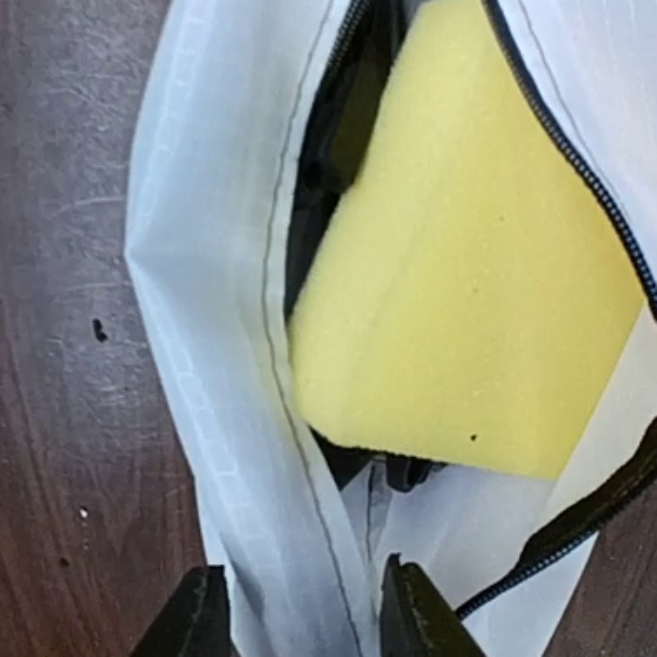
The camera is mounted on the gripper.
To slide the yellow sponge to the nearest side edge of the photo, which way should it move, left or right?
right
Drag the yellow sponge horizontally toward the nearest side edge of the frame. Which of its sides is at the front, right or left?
right
